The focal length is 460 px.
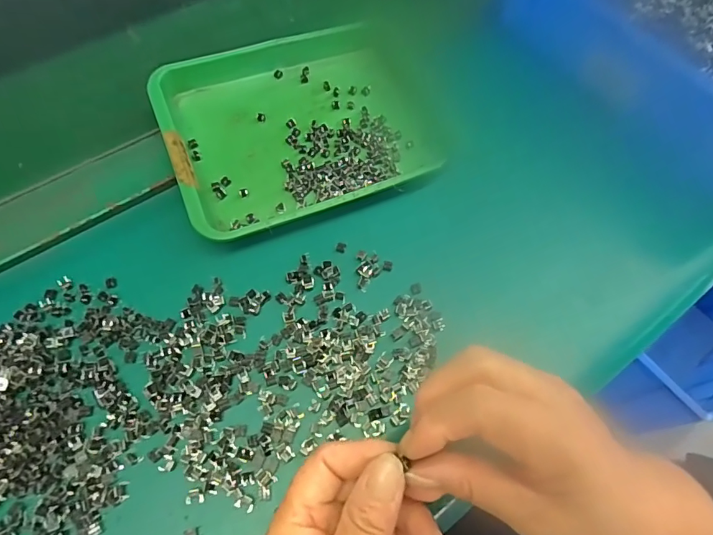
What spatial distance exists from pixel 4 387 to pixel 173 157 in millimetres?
181

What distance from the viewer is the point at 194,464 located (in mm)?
264

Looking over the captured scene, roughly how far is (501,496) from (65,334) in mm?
275

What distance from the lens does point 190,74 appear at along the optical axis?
388mm

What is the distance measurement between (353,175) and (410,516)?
0.240 metres

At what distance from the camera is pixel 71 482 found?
0.257 meters

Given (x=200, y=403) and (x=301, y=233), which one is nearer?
(x=200, y=403)

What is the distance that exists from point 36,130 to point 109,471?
288mm

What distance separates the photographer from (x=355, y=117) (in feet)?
1.269

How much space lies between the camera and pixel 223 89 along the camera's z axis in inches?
15.44

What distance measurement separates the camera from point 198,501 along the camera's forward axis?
25.7 cm

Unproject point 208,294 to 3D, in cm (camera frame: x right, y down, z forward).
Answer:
(-10.0, 1.8, 31.5)

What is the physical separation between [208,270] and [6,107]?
24.5 cm

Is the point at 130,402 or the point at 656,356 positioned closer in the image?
the point at 130,402

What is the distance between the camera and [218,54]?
1.313 ft

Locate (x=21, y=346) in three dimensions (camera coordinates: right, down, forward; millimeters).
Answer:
(-208, 49, 288)

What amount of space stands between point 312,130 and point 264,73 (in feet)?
0.252

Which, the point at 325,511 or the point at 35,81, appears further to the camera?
the point at 35,81

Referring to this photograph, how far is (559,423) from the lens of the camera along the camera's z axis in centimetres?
18.4

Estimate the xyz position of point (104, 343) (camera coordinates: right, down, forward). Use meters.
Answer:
(-0.161, 0.049, 0.297)

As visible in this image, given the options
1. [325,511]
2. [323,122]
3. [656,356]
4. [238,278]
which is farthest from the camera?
[656,356]

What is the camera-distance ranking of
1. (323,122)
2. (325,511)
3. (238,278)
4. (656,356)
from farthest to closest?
(656,356) → (323,122) → (238,278) → (325,511)

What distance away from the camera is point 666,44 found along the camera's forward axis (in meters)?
0.421
